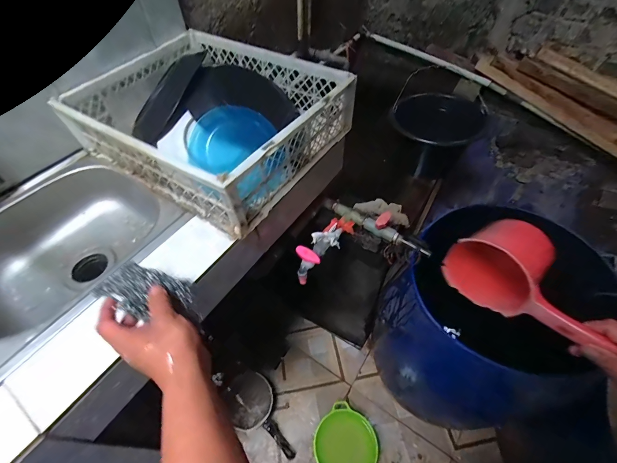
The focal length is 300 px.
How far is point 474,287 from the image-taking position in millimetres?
530

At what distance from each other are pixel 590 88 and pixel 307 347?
1.627m

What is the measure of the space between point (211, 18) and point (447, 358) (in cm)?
105.1

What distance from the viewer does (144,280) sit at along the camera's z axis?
388 mm

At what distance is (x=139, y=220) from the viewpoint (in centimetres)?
73.8

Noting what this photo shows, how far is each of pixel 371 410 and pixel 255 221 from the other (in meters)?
0.998

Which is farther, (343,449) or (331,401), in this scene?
(331,401)

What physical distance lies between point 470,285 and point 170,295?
48.9 centimetres

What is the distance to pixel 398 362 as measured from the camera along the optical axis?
79.3cm

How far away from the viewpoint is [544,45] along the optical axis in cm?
131.2

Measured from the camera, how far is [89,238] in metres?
0.708

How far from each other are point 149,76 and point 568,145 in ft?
6.170

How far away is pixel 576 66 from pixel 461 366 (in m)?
1.405

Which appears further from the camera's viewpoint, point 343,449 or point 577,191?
point 577,191

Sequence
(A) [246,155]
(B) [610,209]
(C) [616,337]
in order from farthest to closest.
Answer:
1. (B) [610,209]
2. (A) [246,155]
3. (C) [616,337]

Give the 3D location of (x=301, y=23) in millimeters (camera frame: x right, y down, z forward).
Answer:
(-27, -780, 1127)

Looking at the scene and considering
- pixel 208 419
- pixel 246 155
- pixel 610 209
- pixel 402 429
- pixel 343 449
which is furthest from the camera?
pixel 610 209

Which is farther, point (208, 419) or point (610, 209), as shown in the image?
point (610, 209)

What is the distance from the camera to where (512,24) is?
4.262 ft

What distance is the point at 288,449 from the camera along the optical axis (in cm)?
107.9

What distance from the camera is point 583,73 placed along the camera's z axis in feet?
4.095

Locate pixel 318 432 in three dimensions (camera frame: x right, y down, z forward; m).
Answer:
(0.035, 0.699, 1.045)

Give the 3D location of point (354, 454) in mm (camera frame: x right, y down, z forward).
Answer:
(153, 747, 1007)
